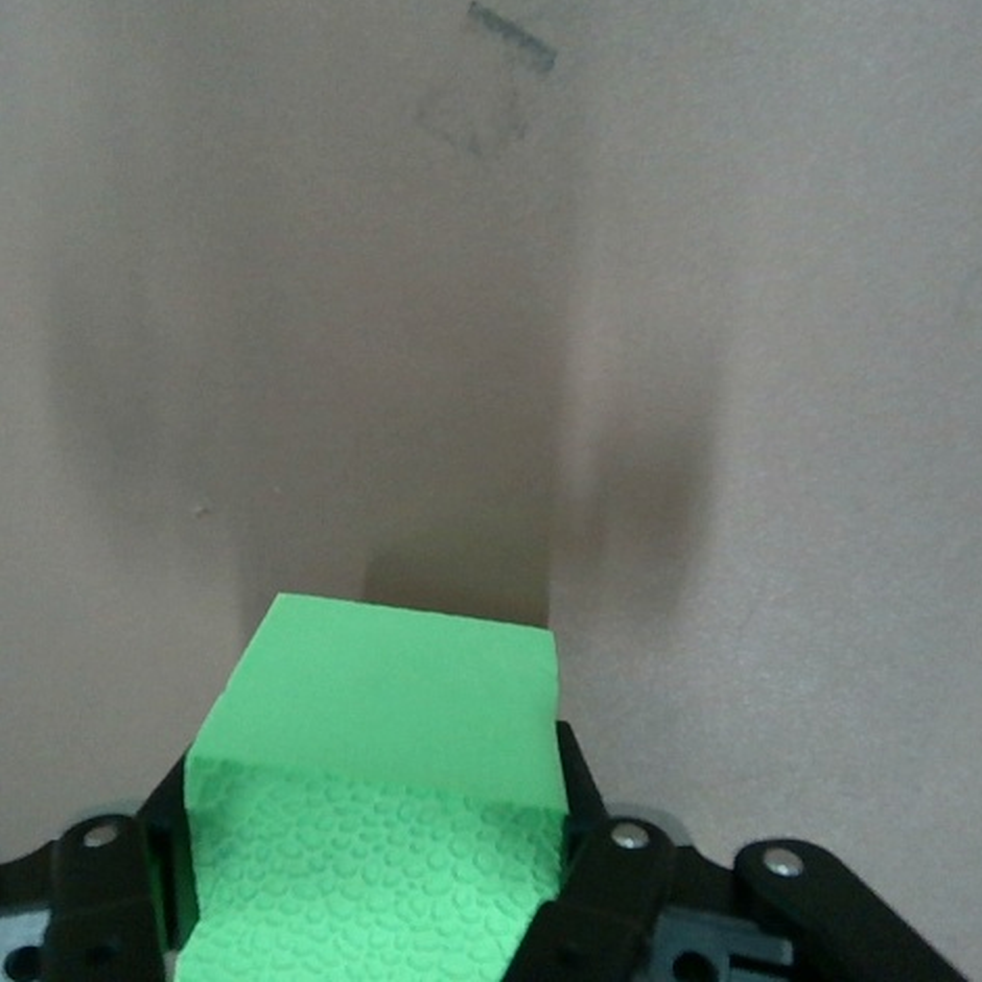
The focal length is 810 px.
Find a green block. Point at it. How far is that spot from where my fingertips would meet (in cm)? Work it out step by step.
Where the fingertips would meet: pixel (388, 795), depth ≈ 16.4 cm
Green block: pixel (379, 803), depth ≈ 11.9 cm
Ahead = object depth − fingertip depth = 11.9 − 16.4 = -4.5 cm
Right of the fingertips ≈ 0.2 cm
Down from the fingertips ≈ -1.6 cm
Total distance = √(ahead² + right² + down²) = √((-4.5)² + 0.2² + (-1.6)²) = 4.8 cm
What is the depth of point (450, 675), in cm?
15.1
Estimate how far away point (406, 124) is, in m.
0.16
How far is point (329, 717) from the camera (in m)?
0.13
